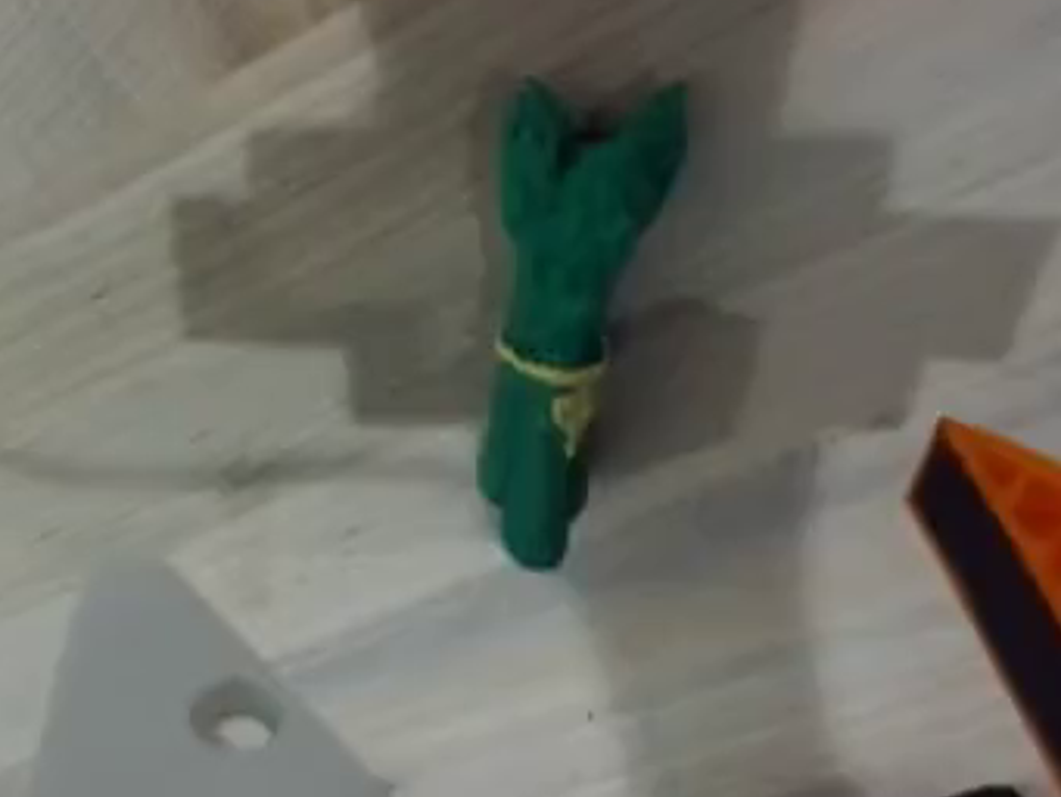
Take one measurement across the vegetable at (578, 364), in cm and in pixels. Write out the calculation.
Real span ≈ 8.8 cm
Opposite edges: (568, 544), (594, 106)
Apparent span = √((594 − 568)² + (544 − 106)²) = 439 px
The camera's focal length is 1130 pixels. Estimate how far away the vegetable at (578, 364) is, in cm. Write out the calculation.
Depth = focal length × real span / apparent span = 1130 × 8.8 / 439 = 22.7 cm
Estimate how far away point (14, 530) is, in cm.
25.9
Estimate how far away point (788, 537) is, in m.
0.26
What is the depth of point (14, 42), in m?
0.21
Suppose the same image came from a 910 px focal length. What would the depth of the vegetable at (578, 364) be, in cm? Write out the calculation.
Depth = focal length × real span / apparent span = 910 × 8.8 / 439 = 18.2 cm
